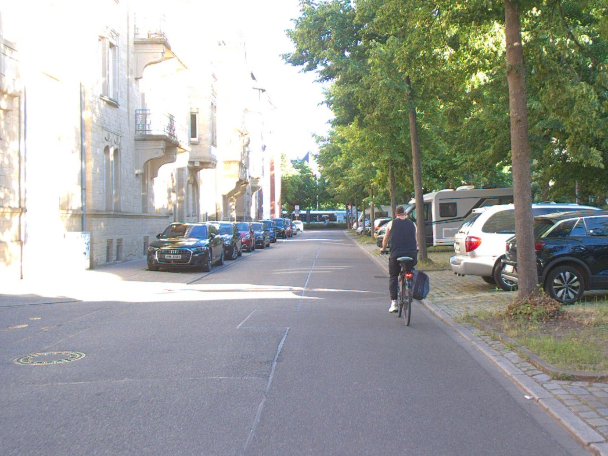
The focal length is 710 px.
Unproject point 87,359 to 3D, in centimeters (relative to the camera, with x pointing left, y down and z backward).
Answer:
(242, 140, -810)

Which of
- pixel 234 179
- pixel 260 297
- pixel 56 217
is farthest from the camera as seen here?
pixel 234 179

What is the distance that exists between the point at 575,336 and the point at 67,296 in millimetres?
10562

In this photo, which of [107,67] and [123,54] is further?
[123,54]

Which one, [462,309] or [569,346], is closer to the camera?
[569,346]

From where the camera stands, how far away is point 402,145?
35.6 metres

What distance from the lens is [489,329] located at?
935 centimetres

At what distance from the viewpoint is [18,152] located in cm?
1799

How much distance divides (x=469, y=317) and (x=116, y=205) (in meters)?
17.5

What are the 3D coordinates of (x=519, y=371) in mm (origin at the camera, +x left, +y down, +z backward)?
(-2136, 1359, -6921)

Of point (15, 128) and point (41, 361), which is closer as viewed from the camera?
point (41, 361)

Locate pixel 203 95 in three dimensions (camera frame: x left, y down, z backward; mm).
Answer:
(5215, -6588, -37343)

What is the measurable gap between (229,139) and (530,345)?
44999mm

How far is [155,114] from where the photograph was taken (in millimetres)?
30473

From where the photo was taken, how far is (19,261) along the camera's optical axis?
703 inches

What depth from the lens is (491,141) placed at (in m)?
26.2

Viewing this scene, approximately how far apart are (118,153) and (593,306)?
18.9 meters

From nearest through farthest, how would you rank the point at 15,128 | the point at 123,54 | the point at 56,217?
the point at 15,128, the point at 56,217, the point at 123,54

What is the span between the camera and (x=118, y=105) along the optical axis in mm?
25301

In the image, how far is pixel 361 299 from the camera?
13.7 m

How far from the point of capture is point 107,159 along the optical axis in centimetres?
2447

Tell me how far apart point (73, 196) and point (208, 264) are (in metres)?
4.45

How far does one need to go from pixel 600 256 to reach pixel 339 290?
18.1ft
